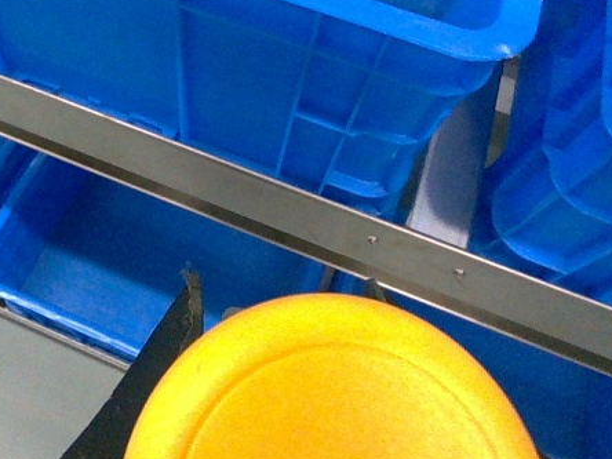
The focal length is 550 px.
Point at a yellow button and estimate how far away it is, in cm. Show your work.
Location: (331, 407)
Opposite edges: (150, 395), (506, 395)
Apparent size = 506 − 150 = 356 px
True size ≈ 4.3 cm
Depth = focal length × true size ÷ apparent size = 550 × 4.3 ÷ 356 = 6.6 cm
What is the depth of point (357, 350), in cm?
8.4
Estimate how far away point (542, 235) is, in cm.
29.8
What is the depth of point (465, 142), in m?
0.358
